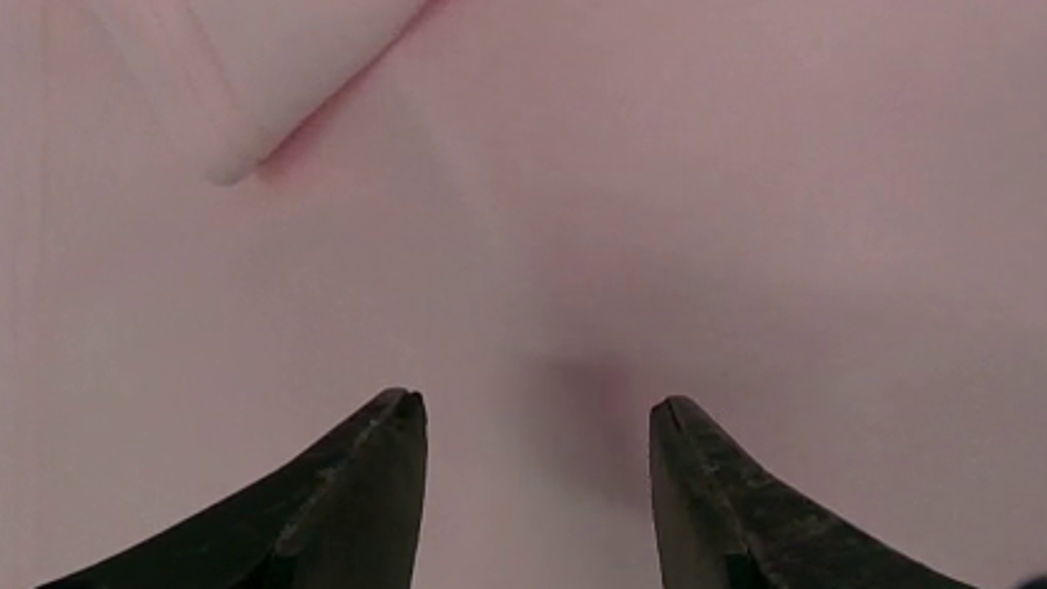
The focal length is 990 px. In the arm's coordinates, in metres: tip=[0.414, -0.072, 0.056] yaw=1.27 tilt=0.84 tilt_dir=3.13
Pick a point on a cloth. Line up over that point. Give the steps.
Cloth: pixel (859, 71)
Spot straight below the gripper: (597, 373)
Gap right in the picture ≈ 0.046 m
Gap up in the picture ≈ 0.053 m
Picture right, in the arm's axes = (cos(yaw), sin(yaw)) = (cos(1.27), sin(1.27)) = (0.296, 0.955)
Picture up, in the arm's axes = (-sin(yaw), cos(yaw)) = (-0.955, 0.296)
Move = gap right × picture right + gap up × picture up = 0.046 × (0.296, 0.955) + 0.053 × (-0.955, 0.296) = (-0.037, 0.060) m
New position = tip + move = (0.414, -0.072) + (-0.037, 0.060) = (0.377, -0.012) m
Length of the move = √((-0.037)² + 0.060²) = 0.070 m
Lined up before moving (within 0.02 m)? 0.070 ≥ 0.02, so no
